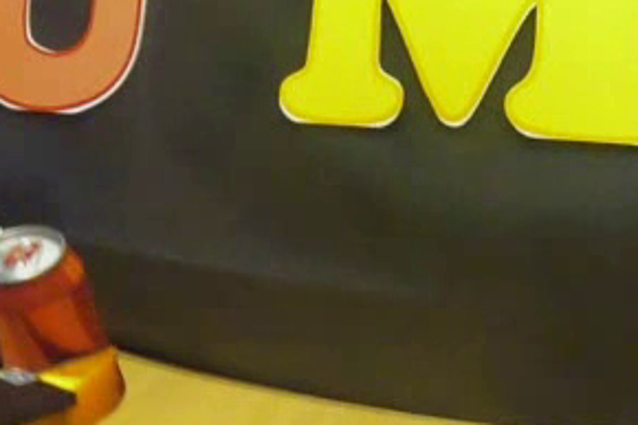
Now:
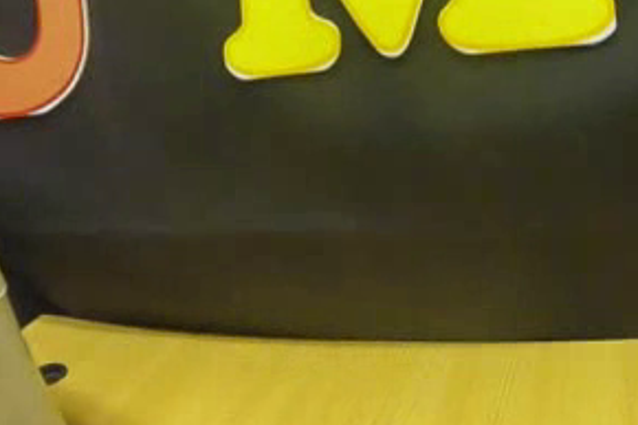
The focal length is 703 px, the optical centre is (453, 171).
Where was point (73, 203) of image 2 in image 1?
[82, 210]
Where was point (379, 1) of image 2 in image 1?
[450, 67]
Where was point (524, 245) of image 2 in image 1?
[539, 331]
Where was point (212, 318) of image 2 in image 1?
[200, 354]
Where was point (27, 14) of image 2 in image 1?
[80, 9]
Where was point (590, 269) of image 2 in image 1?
[598, 364]
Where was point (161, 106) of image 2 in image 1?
[201, 131]
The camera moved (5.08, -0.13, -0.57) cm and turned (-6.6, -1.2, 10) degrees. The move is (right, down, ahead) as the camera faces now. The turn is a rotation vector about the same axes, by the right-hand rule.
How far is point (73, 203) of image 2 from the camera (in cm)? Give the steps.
Match in image 1: (82, 210)
Lens distortion: too large to triangulate
Depth ≈ 73.4 cm
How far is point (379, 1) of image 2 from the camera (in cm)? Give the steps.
Match in image 1: (450, 67)
Lens distortion: too large to triangulate
Depth ≈ 59.8 cm
